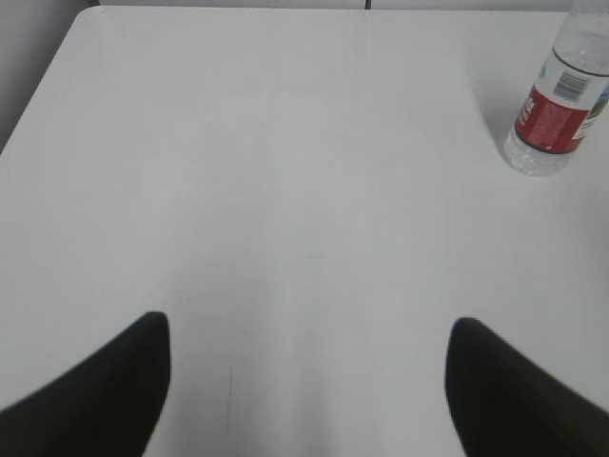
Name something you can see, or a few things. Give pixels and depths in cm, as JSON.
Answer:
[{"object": "bottle", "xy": [557, 114], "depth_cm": 40.6}]

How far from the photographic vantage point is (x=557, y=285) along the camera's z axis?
0.38 m

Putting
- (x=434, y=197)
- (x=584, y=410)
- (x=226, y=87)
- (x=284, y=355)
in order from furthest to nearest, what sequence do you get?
(x=226, y=87), (x=434, y=197), (x=284, y=355), (x=584, y=410)

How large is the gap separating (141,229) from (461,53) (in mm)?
451

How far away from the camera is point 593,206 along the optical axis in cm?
44.1

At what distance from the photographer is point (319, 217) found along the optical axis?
42.6 centimetres

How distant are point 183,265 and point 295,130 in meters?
0.20

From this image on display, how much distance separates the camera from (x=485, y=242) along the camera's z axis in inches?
16.18

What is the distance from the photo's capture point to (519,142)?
0.45 metres

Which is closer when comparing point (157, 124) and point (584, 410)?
point (584, 410)

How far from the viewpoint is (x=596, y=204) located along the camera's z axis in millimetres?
443

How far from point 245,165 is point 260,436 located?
25.3 cm

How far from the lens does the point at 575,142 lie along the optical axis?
0.43m

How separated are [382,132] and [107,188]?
0.929ft

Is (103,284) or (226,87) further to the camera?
(226,87)

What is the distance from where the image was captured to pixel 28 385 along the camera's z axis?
326 millimetres

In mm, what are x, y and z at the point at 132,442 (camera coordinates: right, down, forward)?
(-33, 44, 91)

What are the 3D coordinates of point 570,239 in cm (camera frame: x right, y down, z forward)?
(23.4, 2.3, 41.5)
